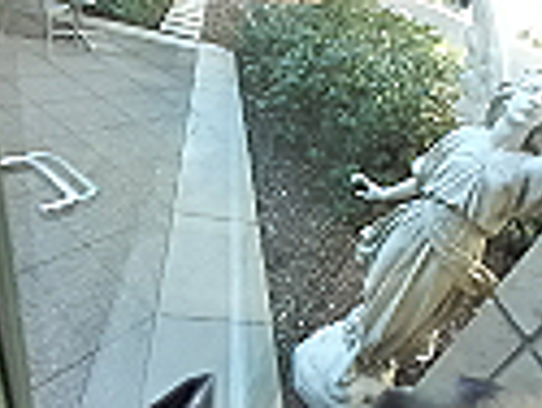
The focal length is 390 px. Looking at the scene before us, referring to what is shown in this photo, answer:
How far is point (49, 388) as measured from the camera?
118.1cm

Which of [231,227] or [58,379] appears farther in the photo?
[231,227]

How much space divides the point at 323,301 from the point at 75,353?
1.060 metres

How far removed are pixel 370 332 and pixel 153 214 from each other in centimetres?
117.5

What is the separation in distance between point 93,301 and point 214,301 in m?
0.451

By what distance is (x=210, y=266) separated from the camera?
177.5cm

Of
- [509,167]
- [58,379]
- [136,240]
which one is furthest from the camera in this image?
[136,240]

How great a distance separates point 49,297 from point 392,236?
116.8 centimetres

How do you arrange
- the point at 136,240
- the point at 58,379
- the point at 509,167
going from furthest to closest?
the point at 136,240, the point at 58,379, the point at 509,167

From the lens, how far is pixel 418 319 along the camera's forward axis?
111.4cm

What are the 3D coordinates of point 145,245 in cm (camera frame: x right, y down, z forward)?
(-54.8, 18.1, 173.6)

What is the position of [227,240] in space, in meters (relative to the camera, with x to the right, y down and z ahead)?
(-0.212, 0.183, 1.951)

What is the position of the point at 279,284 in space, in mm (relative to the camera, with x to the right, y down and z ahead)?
(43, 385, 1876)

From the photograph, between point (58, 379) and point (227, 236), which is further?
point (227, 236)

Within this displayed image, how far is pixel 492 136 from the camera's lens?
3.176ft

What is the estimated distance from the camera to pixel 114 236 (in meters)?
1.698

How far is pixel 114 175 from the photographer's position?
193.5 centimetres

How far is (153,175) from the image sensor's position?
2.107 meters

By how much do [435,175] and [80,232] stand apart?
1.367m

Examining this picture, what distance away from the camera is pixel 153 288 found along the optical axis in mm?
1573

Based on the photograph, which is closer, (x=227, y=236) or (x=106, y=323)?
(x=106, y=323)

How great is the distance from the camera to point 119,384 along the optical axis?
124.6cm

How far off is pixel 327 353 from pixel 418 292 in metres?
0.464
